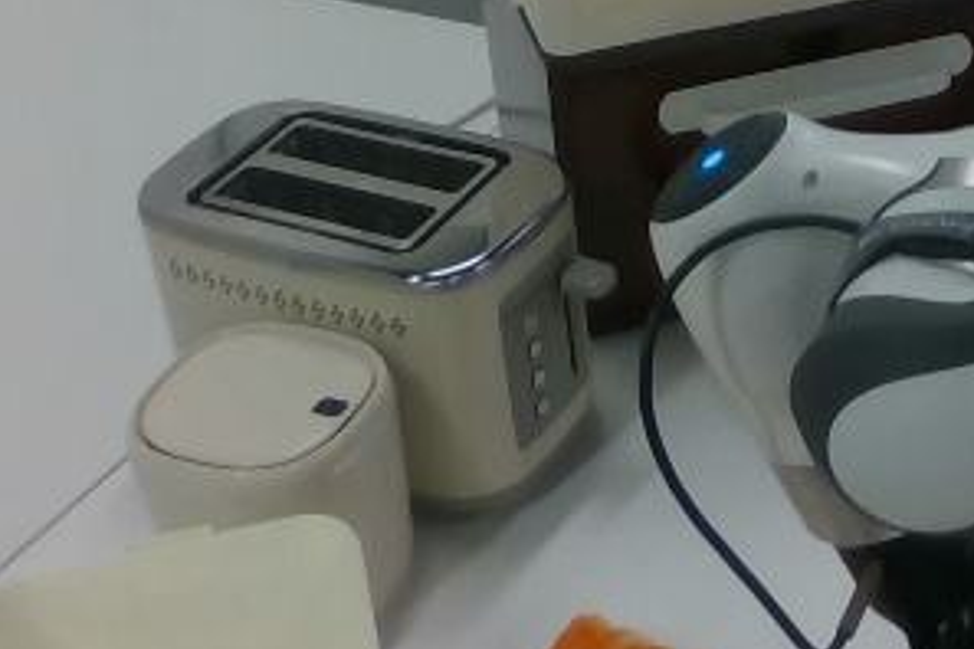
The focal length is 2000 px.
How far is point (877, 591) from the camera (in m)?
0.867
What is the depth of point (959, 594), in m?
0.857
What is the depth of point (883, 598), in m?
0.867
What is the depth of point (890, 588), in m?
0.860
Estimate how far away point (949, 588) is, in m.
0.855
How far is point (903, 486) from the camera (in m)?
0.693
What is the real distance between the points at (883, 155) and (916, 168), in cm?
1.5
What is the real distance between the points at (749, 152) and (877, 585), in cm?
21.2
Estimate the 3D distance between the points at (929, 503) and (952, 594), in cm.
17.8
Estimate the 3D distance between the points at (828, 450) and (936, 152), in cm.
13.6
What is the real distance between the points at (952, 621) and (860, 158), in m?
0.221
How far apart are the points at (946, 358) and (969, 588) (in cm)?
21.8
